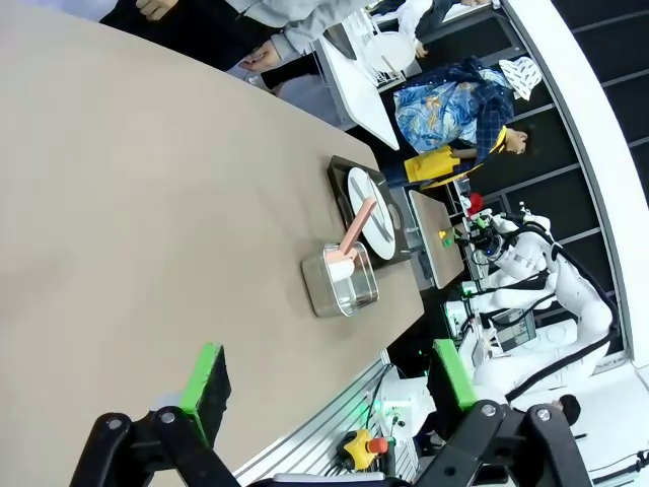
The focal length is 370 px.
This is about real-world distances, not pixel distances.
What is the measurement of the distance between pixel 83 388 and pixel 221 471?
27.0cm

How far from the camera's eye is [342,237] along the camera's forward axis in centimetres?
80.1

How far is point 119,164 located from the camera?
1.192ft

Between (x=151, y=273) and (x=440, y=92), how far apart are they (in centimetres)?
173.5

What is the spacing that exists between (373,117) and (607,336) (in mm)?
1210

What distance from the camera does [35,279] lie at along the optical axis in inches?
9.83

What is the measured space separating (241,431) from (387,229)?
0.739 m

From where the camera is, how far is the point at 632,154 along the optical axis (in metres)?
3.153

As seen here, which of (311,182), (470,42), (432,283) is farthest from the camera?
(470,42)

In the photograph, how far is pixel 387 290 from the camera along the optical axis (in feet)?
3.081

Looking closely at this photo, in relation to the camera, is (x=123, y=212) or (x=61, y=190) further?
(x=123, y=212)

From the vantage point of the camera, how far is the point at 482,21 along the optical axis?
3.881m

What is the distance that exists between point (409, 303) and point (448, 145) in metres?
1.153

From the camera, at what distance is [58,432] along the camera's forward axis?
22.0 centimetres

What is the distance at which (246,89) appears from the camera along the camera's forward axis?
2.133 ft

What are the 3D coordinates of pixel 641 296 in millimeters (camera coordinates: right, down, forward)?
(3820, 574, 3208)

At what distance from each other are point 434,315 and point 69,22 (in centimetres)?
203.4

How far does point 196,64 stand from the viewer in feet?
1.753

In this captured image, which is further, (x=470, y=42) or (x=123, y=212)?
(x=470, y=42)

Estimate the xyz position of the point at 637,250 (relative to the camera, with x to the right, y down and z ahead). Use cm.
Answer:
(368.9, 1.4, 320.0)

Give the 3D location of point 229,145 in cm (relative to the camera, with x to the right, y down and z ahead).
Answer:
(-14.8, -16.3, 55.5)

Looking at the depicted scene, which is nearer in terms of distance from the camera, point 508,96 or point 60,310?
point 60,310

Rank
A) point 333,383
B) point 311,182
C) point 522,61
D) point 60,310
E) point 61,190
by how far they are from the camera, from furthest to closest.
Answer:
point 522,61
point 311,182
point 333,383
point 61,190
point 60,310
